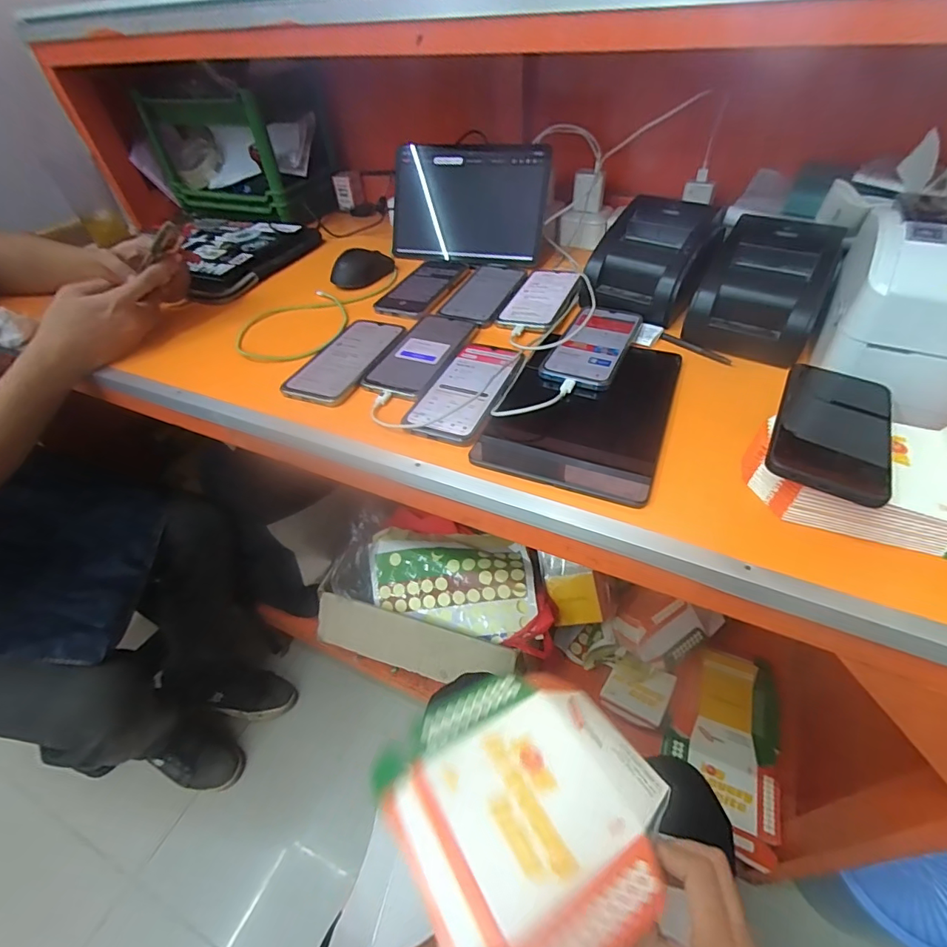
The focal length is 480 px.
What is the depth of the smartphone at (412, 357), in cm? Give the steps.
Edges: (363, 385), (474, 326)
Actual size across the view ≈ 15.4 cm
Apparent size = √((474 − 363)² + (385 − 326)²) = 126 px
Distance = focal length × actual size / apparent size = 480 × 15.4 / 126 = 58.7 cm
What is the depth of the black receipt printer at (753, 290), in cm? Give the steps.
Edges: (783, 217), (742, 358)
Actual size across the view ≈ 17.2 cm
Apparent size = √((783 − 742)² + (358 − 217)²) = 147 px
Distance = focal length × actual size / apparent size = 480 × 17.2 / 147 = 56.2 cm
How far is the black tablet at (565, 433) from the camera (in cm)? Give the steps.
Edges: (476, 437), (653, 482)
Actual size across the view ≈ 19.3 cm
Apparent size = √((653 − 476)² + (482 − 437)²) = 183 px
Distance = focal length × actual size / apparent size = 480 × 19.3 / 183 = 50.6 cm
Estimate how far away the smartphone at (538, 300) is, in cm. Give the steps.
Edges: (497, 322), (579, 275)
Actual size across the view ≈ 13.3 cm
Apparent size = √((579 − 497)² + (322 − 275)²) = 95 px
Distance = focal length × actual size / apparent size = 480 × 13.3 / 95 = 67.2 cm
